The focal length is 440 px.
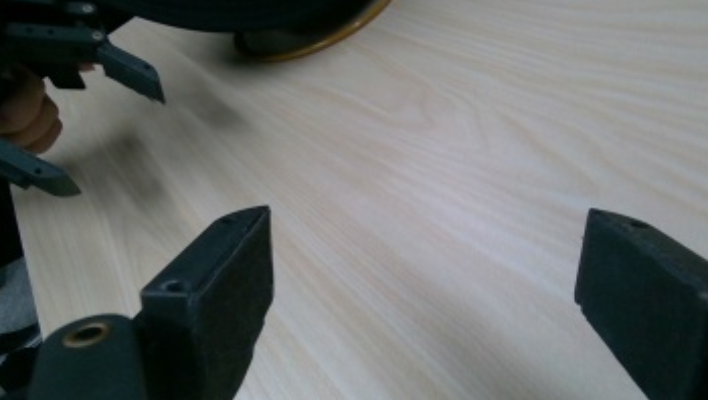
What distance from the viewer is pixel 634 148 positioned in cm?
18.4

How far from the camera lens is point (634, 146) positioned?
185 millimetres

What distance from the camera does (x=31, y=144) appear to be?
30.9cm

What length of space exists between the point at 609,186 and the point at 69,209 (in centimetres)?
35.5

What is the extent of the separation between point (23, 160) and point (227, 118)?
0.435ft

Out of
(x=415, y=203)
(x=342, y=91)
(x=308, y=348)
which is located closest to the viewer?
(x=308, y=348)

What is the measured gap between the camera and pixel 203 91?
372 millimetres

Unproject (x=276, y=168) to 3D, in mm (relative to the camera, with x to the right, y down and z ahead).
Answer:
(-47, -19, 273)

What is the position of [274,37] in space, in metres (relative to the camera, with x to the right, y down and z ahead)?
(-0.067, -0.139, 0.378)

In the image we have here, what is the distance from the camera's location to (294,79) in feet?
1.075

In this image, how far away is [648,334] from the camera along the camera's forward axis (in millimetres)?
73

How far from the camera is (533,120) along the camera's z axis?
0.710ft

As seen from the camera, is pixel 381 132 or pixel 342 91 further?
pixel 342 91

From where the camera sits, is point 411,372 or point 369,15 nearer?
point 411,372

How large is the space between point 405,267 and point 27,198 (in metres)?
0.343

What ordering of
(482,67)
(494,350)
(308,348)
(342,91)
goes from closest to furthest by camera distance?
(494,350), (308,348), (482,67), (342,91)

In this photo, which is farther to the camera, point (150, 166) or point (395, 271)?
point (150, 166)

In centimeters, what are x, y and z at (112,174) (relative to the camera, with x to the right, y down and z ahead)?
(-18.3, -1.9, 34.4)

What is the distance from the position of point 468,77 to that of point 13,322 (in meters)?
1.550

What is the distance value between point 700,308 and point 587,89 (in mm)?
182

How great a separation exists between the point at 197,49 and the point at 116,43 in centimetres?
16.7

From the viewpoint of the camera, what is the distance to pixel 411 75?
27.7cm

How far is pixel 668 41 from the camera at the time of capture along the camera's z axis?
21.3 cm
